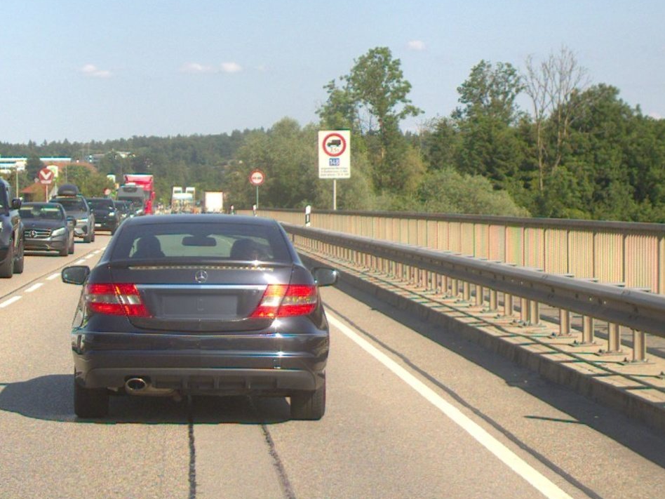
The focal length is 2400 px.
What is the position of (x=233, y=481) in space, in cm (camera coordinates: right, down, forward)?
(-51, 120, 1247)

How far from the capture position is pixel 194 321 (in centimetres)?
1488

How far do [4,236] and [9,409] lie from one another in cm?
2899

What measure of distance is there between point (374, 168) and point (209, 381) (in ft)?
205

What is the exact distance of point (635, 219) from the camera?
26.8 meters

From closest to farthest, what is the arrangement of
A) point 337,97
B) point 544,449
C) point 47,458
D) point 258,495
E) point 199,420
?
point 258,495, point 47,458, point 544,449, point 199,420, point 337,97

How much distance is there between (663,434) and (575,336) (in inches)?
277

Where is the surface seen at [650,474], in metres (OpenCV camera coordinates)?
(1.71, 1.20, 13.08)

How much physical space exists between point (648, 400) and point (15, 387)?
15.9ft

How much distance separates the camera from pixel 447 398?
57.3 ft

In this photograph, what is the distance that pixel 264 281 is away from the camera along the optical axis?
48.9 ft

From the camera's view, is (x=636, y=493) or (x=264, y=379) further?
(x=264, y=379)

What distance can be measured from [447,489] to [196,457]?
1.95 metres

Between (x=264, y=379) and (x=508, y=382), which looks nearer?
(x=264, y=379)

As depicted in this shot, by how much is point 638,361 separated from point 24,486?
26.5 ft

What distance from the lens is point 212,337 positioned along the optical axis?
14.6 m

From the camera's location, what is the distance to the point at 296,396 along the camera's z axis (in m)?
15.4

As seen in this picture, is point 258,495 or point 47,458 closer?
point 258,495

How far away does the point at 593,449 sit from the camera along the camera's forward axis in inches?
562

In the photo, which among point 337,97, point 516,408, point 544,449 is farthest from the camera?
point 337,97

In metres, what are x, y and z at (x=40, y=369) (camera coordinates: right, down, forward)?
(-2.43, 0.99, 19.94)

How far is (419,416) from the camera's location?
53.1 feet

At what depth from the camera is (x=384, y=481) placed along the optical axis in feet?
41.2
